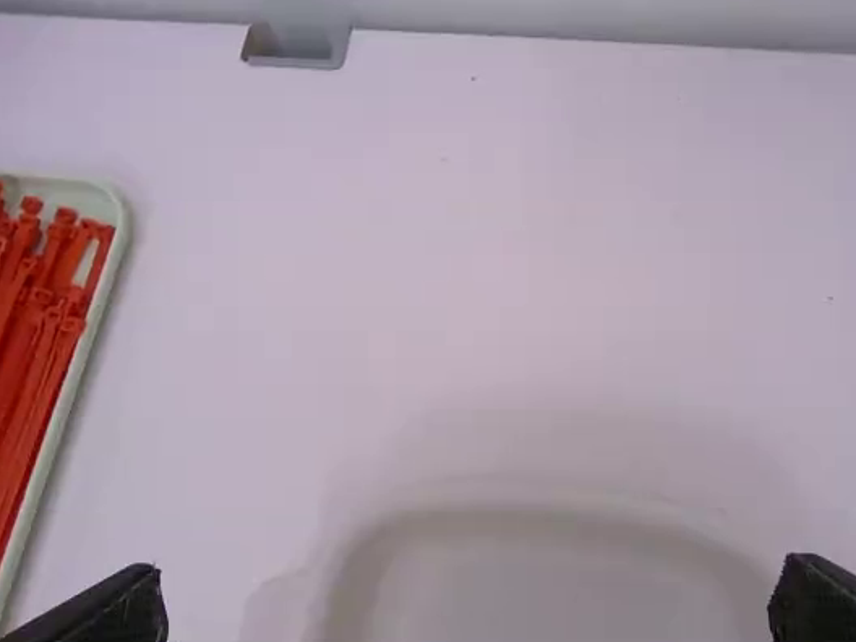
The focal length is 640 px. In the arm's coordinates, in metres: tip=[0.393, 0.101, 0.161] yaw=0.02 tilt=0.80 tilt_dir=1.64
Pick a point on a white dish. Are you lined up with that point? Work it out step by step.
White dish: at (548, 616)
Going straight down, the gripper lands at: (499, 591)
Error right in the image ≈ 0.021 m
Error up in the image ≈ -0.010 m
Image right, in the arm's axes = (cos(yaw), sin(yaw)) = (cos(0.02), sin(0.02)) = (1.000, 0.020)
Image up, in the arm's axes = (-sin(yaw), cos(yaw)) = (-0.020, 1.000)
Move = error right * image right + error up * image up = 0.021 * (1.000, 0.020) + (-0.010) * (-0.020, 1.000) = (0.021, -0.010) m
Target = tip + move = (0.393, 0.101) + (0.021, -0.010) = (0.414, 0.091) m
Distance to move = sqrt(0.021^2 + (-0.010)^2) = 0.023 m
Lined up (within 0.02 m)? 0.023 >= 0.02, so no
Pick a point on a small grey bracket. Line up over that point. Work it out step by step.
Small grey bracket: at (297, 44)
Going straight down, the gripper lands at: (499, 591)
Error right in the image ≈ -0.121 m
Error up in the image ≈ 0.323 m
Image right, in the arm's axes = (cos(yaw), sin(yaw)) = (cos(0.02), sin(0.02)) = (1.000, 0.020)
Image up, in the arm's axes = (-sin(yaw), cos(yaw)) = (-0.020, 1.000)
Move = error right * image right + error up * image up = -0.121 * (1.000, 0.020) + 0.323 * (-0.020, 1.000) = (-0.127, 0.321) m
Target = tip + move = (0.393, 0.101) + (-0.127, 0.321) = (0.266, 0.422) m
Distance to move = sqrt((-0.127)^2 + 0.321^2) = 0.345 m
Already lined up (within 0.02 m)? 0.345 >= 0.02, so no
